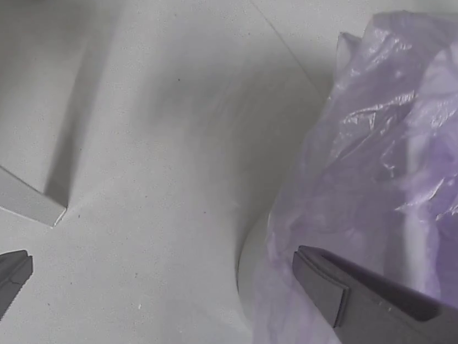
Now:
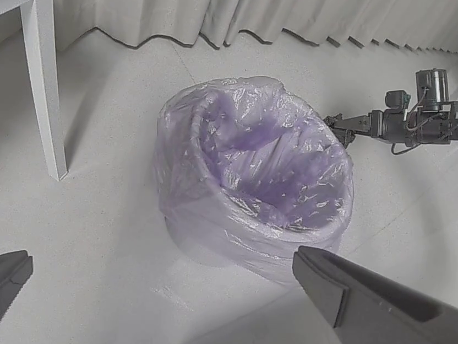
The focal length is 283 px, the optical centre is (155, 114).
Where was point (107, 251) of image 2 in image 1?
[151, 343]
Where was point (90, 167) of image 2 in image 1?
[104, 194]
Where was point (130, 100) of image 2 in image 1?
[159, 53]
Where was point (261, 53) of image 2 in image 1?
out of view
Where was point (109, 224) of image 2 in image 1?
[149, 297]
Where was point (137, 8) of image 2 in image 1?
out of view
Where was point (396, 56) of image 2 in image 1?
out of view
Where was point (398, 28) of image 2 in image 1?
out of view
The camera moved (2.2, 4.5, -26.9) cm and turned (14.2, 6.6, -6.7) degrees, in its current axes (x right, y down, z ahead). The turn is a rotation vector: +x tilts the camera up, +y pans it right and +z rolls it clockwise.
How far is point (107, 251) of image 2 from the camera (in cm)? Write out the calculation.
Same point in image 1: (151, 343)
Lens distortion: too large to triangulate
Estimated depth ≈ 43.5 cm
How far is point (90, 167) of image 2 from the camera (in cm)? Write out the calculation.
Same point in image 1: (104, 194)
Lens distortion: small
Corrected for the turn = (104, 194) rotated by (-14.2, -6.6, 6.7) degrees = (47, 271)
Parallax in y = 271 − 167 = 104 px
Pixels from centre = 271 − 114 = 157 px
Depth = (focal length × move down − pixels from centre × move ahead) ÷ parallax = (283 × 4.5 − 157 × (-26.9)) ÷ 104 = (1273.5 − (-4223.3)) ÷ 104 = 5496.8 ÷ 104 = 52.9 cm
